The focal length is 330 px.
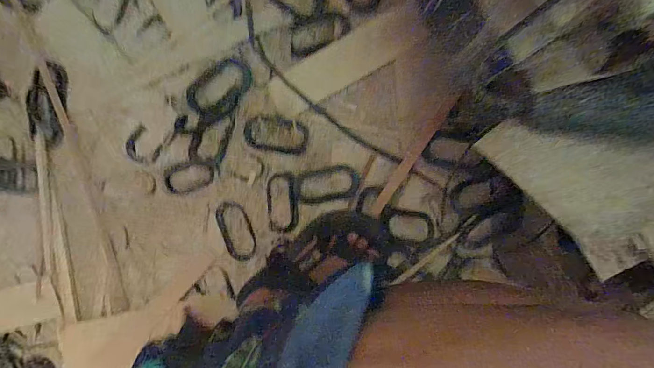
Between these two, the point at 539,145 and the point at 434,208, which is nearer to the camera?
the point at 539,145

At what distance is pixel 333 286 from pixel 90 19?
21.38 inches

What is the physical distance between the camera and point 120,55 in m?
0.506

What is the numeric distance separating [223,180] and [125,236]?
7.61 inches

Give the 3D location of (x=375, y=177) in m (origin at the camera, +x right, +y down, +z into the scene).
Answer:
(0.079, -0.010, 0.539)

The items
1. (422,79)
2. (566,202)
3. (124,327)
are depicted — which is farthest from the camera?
(124,327)

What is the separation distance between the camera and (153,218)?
1.800 feet

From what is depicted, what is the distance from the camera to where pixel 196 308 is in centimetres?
54.8

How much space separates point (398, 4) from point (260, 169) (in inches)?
12.58

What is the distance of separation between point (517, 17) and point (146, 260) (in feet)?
2.114

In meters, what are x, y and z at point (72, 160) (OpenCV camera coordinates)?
(-0.413, -0.037, 0.541)

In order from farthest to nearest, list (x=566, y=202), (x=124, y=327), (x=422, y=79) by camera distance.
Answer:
(x=124, y=327)
(x=422, y=79)
(x=566, y=202)

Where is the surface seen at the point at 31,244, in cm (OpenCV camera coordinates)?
(-49.3, 10.1, 55.5)

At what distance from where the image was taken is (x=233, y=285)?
0.542 m

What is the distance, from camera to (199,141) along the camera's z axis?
514 millimetres

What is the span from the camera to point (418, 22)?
482 millimetres

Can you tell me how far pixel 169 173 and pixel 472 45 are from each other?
48.9 centimetres

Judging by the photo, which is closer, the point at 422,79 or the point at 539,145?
the point at 539,145

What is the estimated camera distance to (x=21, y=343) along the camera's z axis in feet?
1.851

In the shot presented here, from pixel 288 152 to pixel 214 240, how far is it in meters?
0.188

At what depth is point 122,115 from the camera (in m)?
0.527

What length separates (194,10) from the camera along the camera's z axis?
0.505 meters
